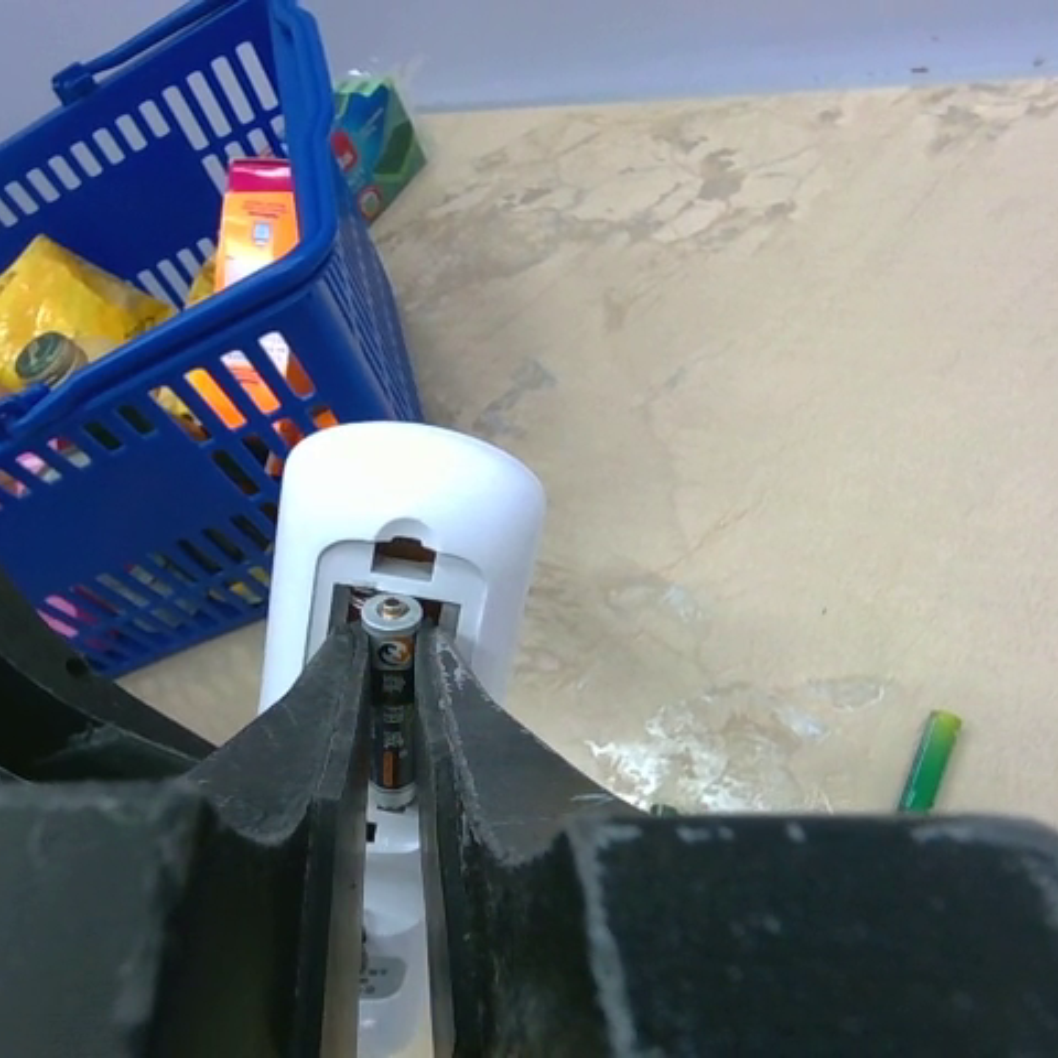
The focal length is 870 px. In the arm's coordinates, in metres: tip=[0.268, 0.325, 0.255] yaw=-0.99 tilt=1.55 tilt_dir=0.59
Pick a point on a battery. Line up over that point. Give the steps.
Battery: at (391, 618)
Where the gripper would land: (392, 646)
Error right in the picture ≈ 0.005 m
Error up in the picture ≈ -0.002 m
Picture right, in the arm's axes = (cos(yaw), sin(yaw)) = (cos(-0.99), sin(-0.99)) = (0.549, -0.836)
Picture up, in the arm's axes = (-sin(yaw), cos(yaw)) = (0.836, 0.549)
Move = error right × picture right + error up × picture up = 0.005 × (0.549, -0.836) + (-0.002) × (0.836, 0.549) = (0.001, -0.005) m
Target = tip + move = (0.268, 0.325) + (0.001, -0.005) = (0.269, 0.320) m
Length of the move = √(0.001² + (-0.005)²) = 0.005 m
Lined up before moving (within 0.02 m)? 0.005 < 0.02, so yes
